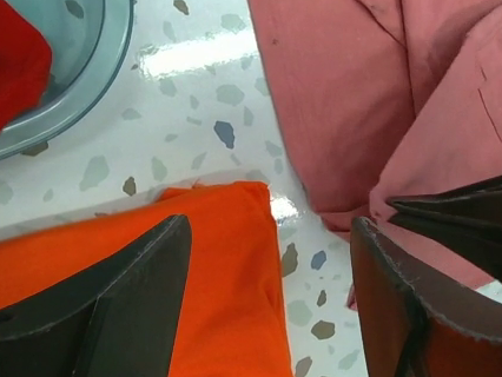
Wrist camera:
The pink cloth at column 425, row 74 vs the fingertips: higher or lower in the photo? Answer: In the photo, the pink cloth at column 425, row 74 appears higher than the fingertips.
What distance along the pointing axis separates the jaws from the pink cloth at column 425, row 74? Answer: Approx. 21.5 centimeters.
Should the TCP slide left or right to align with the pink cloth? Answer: Right, no doubt.
